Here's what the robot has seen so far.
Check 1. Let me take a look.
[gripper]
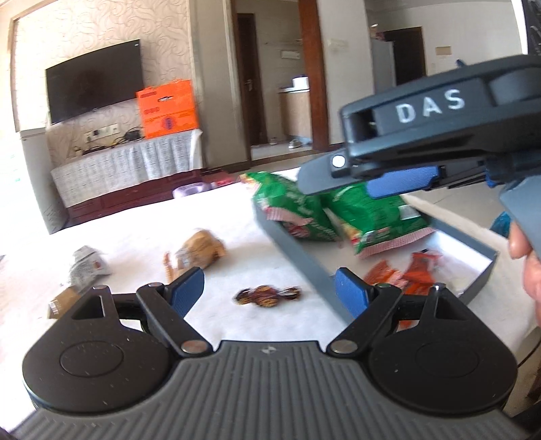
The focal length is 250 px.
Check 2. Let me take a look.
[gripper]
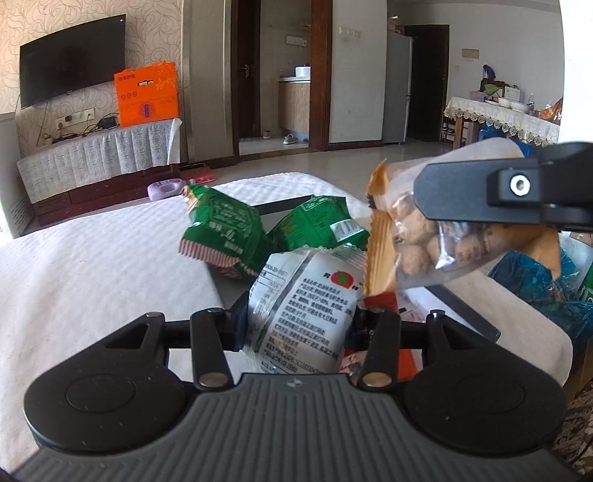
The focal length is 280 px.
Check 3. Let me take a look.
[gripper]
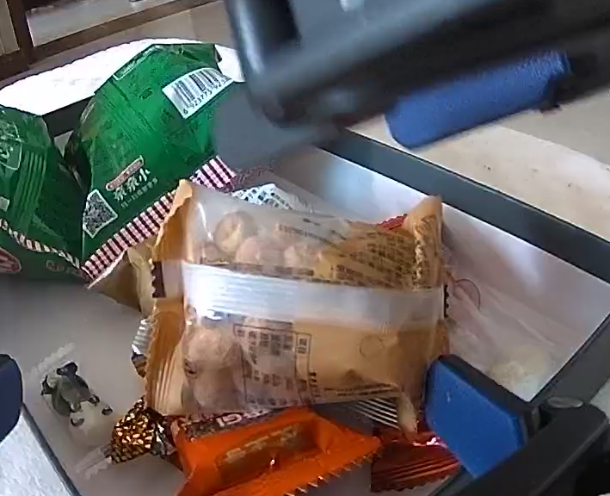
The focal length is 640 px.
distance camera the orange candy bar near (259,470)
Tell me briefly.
It's about 16 cm away.

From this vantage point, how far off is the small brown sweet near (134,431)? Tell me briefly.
18 cm, roughly.

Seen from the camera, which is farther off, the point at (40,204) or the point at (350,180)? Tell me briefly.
My answer is the point at (350,180).

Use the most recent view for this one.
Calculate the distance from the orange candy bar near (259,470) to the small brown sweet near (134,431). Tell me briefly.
That's roughly 4 cm.

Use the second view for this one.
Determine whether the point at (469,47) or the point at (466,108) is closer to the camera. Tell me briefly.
The point at (466,108), I think.

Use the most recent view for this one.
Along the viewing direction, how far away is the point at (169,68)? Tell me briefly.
I'd estimate 27 cm.

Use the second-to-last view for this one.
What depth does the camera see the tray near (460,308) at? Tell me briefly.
The camera is 20 cm from the tray near (460,308).

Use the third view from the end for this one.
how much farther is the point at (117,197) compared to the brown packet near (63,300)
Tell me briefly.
It's 145 cm farther away.

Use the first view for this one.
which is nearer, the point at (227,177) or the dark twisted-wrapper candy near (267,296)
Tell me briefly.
The dark twisted-wrapper candy near (267,296) is closer to the camera.

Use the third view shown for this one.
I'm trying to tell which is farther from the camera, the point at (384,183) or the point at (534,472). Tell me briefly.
The point at (384,183).

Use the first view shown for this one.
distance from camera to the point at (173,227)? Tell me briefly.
I'd estimate 41 cm.

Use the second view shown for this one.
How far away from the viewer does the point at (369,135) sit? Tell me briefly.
Its depth is about 300 cm.

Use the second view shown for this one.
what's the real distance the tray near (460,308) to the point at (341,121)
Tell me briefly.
Around 283 cm.

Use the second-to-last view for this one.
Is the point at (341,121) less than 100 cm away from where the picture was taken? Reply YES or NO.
NO

